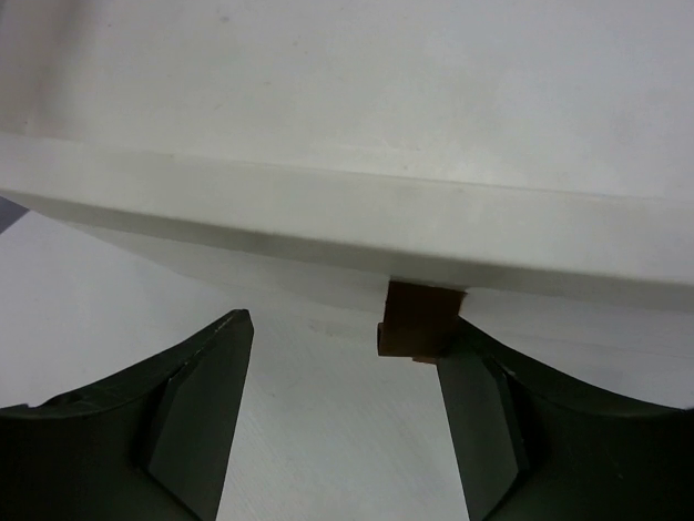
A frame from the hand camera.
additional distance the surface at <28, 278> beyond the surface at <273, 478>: 8 cm.
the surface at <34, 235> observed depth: 41 cm.
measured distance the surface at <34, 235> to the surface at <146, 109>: 38 cm.
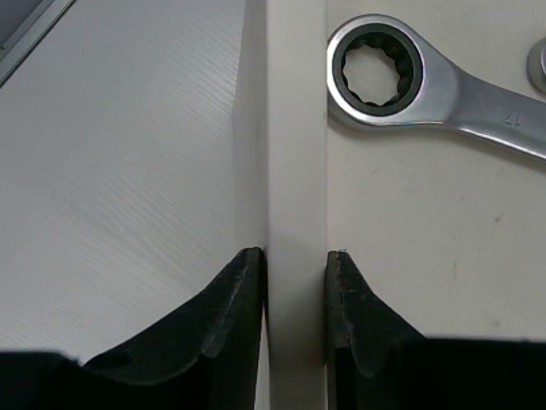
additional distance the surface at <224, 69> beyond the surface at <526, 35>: 24 cm.
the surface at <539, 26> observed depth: 16 cm.
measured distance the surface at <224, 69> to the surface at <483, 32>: 26 cm.
